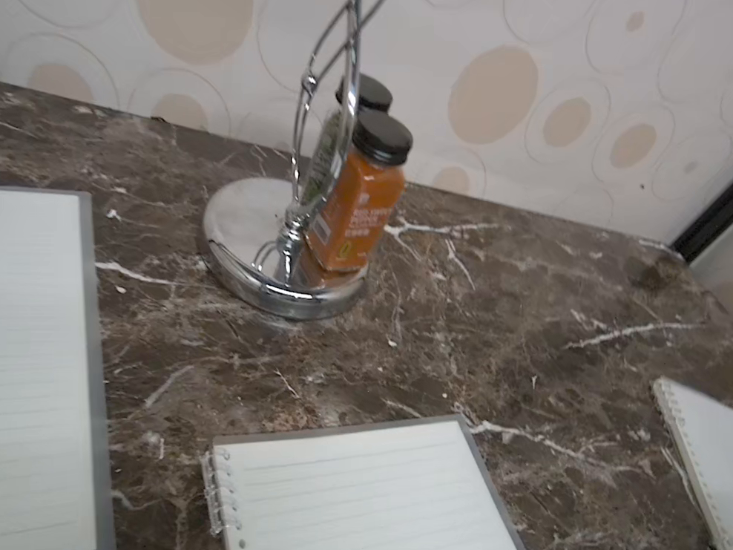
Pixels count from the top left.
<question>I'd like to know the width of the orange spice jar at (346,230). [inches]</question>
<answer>1.8 in.</answer>
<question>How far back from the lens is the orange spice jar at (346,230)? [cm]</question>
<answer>36.5 cm.</answer>
